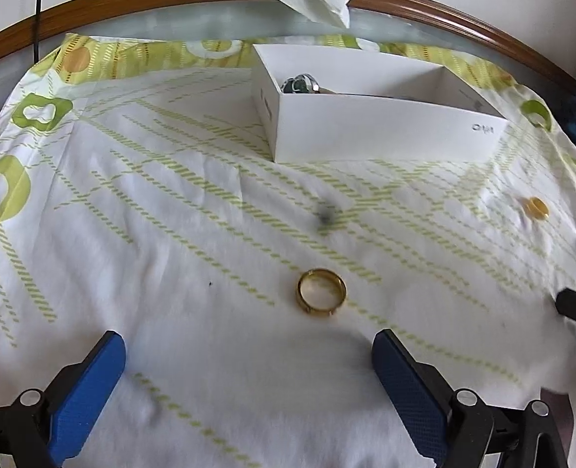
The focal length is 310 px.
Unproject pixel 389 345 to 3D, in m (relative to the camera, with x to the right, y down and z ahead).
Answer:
(0.037, 0.039, 0.099)

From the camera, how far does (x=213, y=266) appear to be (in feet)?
0.426

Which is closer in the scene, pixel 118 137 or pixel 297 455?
pixel 297 455

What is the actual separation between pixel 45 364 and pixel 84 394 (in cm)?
4.3

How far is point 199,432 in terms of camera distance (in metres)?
0.085

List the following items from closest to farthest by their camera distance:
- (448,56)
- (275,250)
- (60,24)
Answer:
(275,250) → (60,24) → (448,56)

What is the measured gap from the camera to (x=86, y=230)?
133 mm

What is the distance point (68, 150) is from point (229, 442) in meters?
0.205

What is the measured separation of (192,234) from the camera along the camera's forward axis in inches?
5.49

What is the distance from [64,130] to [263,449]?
246mm

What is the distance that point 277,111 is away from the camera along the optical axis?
0.495 feet

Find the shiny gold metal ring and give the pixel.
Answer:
(321, 291)

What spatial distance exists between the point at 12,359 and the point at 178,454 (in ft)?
0.273

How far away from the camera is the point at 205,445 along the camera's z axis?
82 mm

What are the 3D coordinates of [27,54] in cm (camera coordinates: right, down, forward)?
(-31.8, -23.9, 22.9)

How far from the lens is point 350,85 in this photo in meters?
0.240

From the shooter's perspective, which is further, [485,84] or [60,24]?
[485,84]

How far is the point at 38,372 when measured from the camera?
8.3cm
